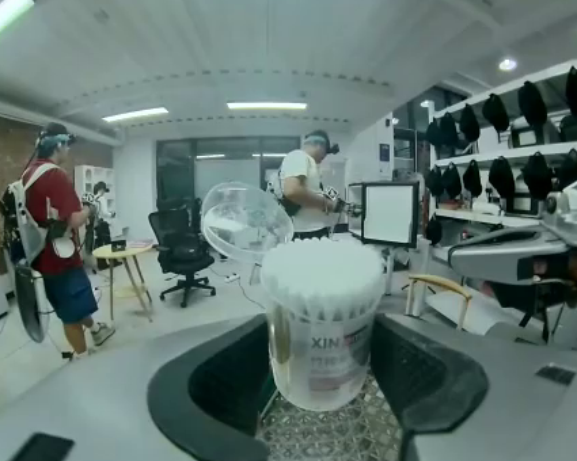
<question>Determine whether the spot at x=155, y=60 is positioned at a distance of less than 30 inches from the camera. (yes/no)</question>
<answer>no</answer>
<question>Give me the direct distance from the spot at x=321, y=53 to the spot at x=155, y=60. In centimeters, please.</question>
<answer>Around 207 centimeters, point to point.</answer>
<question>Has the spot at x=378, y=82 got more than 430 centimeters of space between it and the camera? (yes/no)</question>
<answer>no</answer>
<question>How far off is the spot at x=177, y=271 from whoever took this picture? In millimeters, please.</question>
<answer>About 2117 millimeters from the camera.</answer>
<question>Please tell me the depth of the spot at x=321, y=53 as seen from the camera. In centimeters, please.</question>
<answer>Maybe 195 centimeters.</answer>
